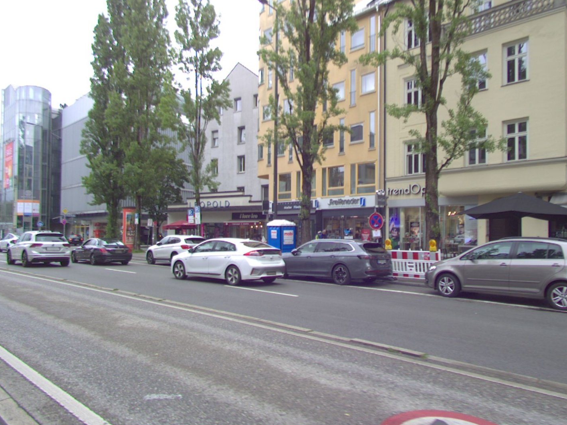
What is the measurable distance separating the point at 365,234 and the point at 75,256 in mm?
16868

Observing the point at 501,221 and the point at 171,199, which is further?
the point at 171,199

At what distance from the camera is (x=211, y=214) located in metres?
42.2

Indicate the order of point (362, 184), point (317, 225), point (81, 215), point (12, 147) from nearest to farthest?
point (362, 184) < point (317, 225) < point (81, 215) < point (12, 147)

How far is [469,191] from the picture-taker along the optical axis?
66.4 ft

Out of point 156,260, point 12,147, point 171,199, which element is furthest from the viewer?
point 12,147

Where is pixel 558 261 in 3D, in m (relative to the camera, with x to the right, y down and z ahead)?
(6.09, 1.06, 8.58)

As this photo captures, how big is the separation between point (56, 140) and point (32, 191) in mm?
10448

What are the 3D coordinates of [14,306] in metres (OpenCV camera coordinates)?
(-4.94, 1.69, 7.55)

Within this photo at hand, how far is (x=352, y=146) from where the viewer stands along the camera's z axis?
26653 millimetres

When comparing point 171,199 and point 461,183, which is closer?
point 461,183

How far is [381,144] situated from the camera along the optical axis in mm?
25083

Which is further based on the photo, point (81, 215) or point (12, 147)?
point (12, 147)

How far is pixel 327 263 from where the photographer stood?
13203mm

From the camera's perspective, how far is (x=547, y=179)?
1775 cm

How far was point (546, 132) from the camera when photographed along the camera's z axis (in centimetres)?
1784

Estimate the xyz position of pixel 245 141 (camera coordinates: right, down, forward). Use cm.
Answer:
(-411, -750, 4398)

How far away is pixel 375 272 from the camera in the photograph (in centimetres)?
1213

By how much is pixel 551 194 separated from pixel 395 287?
11.6 meters

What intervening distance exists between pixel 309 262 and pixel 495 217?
8909mm

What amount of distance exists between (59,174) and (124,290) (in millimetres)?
62124

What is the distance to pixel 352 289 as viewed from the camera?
11.8m

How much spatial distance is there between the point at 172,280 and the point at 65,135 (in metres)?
59.8
